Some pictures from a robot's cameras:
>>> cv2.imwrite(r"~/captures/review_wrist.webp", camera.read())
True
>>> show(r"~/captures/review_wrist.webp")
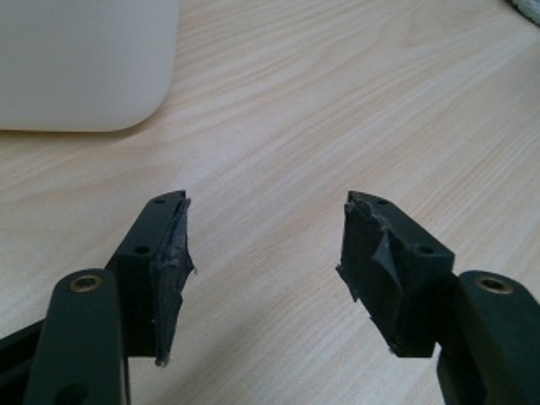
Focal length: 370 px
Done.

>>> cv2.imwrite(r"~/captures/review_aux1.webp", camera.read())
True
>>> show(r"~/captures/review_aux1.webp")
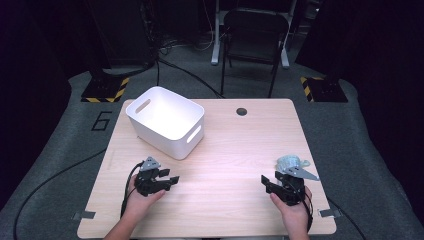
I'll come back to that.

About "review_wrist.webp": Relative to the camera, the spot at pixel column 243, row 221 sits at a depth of 16.3 centimeters.
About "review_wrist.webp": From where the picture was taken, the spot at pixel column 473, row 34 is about 31.0 centimeters away.
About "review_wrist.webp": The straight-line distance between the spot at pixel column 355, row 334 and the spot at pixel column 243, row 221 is 6.5 centimeters.
